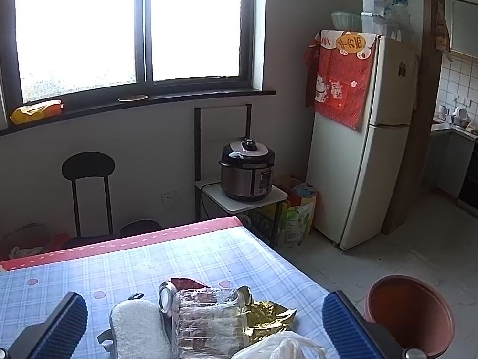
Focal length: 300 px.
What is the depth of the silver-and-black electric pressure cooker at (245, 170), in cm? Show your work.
Actual size ≈ 31.1 cm
Opposite edges: (243, 200), (249, 138)
Size in the image = sqrt((249 - 243)^2 + (200 - 138)^2) = 62 px
Distance from the camera = focal length * actual size / size in the image = 300 * 31.1 / 62 = 150.5 cm
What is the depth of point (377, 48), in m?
1.160
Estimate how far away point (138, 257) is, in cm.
67.9
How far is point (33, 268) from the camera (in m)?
0.627
